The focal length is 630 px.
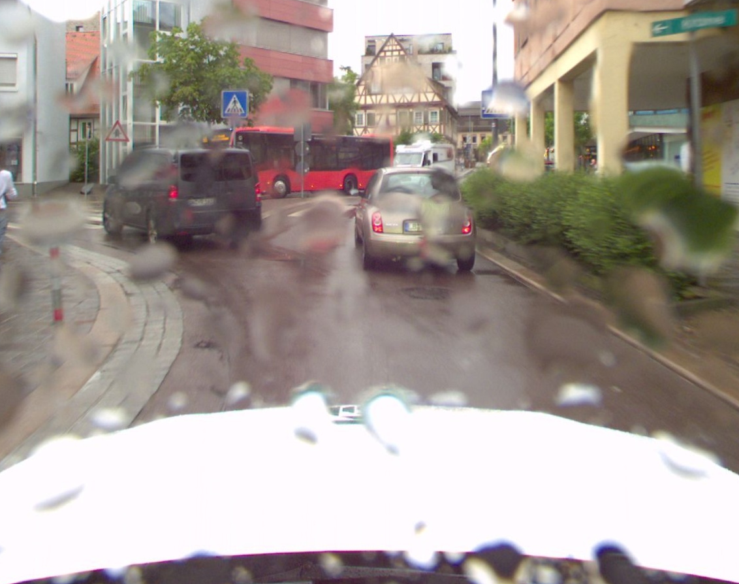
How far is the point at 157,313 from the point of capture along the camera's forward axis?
6.58m

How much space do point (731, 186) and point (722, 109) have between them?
147 cm

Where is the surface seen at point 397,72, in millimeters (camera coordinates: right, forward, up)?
(2506, 57005, 20355)

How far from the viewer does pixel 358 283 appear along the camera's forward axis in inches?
332

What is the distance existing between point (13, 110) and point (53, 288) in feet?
21.9

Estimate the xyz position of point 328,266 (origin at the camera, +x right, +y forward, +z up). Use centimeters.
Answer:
(-65, 961, 41)

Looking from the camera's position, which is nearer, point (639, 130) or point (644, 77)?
point (644, 77)

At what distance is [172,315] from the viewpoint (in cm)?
662

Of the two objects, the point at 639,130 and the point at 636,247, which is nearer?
the point at 636,247

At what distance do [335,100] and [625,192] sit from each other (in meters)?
36.7

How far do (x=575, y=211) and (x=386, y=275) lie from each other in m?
2.72

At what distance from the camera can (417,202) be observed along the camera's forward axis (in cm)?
891

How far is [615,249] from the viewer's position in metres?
6.58

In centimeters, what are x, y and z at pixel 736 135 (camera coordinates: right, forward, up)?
(649, 1117, 276)

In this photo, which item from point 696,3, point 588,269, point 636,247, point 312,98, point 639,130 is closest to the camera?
point 636,247

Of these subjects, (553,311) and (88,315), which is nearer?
(88,315)

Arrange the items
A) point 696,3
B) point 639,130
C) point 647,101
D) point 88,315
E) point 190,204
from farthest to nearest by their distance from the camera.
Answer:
point 639,130, point 647,101, point 190,204, point 696,3, point 88,315

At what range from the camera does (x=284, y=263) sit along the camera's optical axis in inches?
388

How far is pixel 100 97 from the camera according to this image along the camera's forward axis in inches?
1257

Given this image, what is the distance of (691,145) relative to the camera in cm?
1300

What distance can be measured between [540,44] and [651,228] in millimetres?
9935

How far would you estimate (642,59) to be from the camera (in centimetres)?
1067

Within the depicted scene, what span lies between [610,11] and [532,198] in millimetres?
3079
